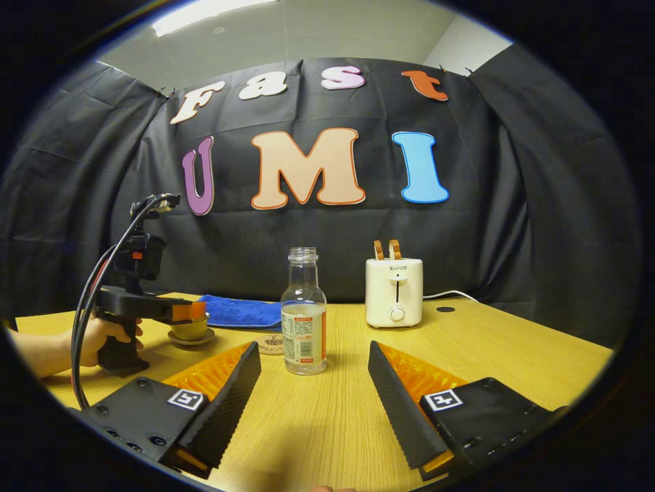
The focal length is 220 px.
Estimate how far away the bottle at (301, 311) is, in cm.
29.0
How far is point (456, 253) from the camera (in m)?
0.62
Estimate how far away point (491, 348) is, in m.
0.26
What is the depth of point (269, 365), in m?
0.30
